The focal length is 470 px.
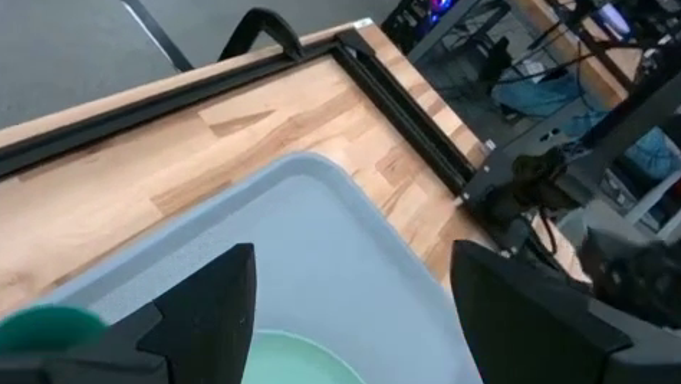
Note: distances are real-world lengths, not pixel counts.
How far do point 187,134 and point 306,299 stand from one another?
8.80 inches

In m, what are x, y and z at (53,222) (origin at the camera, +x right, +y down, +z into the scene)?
(-0.243, 0.026, 0.377)

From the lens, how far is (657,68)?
1.982 feet

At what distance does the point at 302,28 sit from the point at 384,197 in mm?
1997

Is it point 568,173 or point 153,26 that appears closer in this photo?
point 568,173

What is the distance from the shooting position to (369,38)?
0.854 metres

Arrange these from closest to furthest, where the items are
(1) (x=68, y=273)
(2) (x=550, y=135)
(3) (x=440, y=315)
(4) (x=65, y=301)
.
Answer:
(4) (x=65, y=301) → (1) (x=68, y=273) → (3) (x=440, y=315) → (2) (x=550, y=135)

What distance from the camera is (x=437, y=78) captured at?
9.246 feet

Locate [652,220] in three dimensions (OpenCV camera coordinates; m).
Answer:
(1.414, 0.130, 2.194)

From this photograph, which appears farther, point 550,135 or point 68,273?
point 550,135

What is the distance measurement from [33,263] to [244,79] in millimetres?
335

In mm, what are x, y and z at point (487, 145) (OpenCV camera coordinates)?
(278, -88, 903)

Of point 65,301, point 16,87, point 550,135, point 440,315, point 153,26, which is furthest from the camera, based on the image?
point 550,135

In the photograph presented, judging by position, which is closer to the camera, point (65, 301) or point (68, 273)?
point (65, 301)

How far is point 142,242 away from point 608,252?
43.8 cm

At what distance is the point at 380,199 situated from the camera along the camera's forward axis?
0.644 m

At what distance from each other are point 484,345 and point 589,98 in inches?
80.87

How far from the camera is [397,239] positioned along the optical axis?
590 millimetres

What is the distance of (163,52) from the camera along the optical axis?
1751mm

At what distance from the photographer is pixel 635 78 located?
1.926 m

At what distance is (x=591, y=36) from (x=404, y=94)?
1.401 metres

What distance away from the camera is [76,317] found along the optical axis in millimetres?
262

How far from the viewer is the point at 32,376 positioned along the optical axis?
0.111 feet
